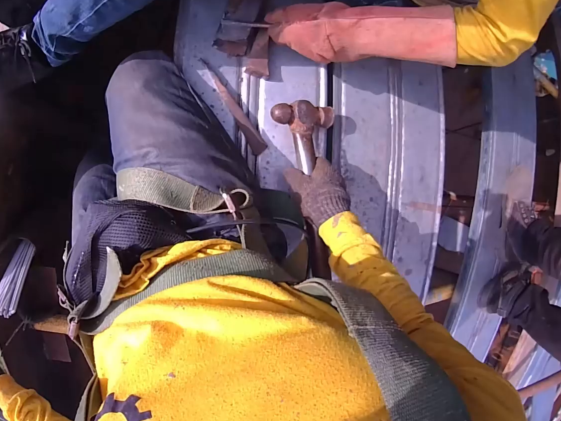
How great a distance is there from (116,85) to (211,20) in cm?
22.5

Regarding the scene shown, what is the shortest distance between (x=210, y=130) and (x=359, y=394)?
0.394 meters

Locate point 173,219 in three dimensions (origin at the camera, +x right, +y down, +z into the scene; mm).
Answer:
(-129, 12, 358)

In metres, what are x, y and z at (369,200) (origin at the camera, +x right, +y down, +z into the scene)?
(0.183, -0.020, 0.615)

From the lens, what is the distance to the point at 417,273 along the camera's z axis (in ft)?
2.193

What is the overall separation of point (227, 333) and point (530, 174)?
3.327 ft

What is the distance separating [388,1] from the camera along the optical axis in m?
0.447

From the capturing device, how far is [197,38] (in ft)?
1.621

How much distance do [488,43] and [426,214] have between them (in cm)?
42.0

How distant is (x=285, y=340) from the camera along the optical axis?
0.229m

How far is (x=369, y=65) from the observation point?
0.586m

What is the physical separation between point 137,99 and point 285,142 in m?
0.271

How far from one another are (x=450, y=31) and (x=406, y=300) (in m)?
0.368

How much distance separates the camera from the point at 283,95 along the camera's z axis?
548mm

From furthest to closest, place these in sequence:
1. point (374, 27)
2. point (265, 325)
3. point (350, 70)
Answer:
point (350, 70)
point (374, 27)
point (265, 325)

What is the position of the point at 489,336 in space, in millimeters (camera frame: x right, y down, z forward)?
(740, 442, 822)

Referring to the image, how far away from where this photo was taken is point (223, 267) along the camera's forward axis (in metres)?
0.320

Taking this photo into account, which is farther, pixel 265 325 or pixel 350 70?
pixel 350 70

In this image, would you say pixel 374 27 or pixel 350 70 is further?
pixel 350 70

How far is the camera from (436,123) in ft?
2.090

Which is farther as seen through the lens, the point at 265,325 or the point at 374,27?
the point at 374,27

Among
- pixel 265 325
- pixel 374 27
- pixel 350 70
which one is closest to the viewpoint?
pixel 265 325

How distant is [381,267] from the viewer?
413 millimetres
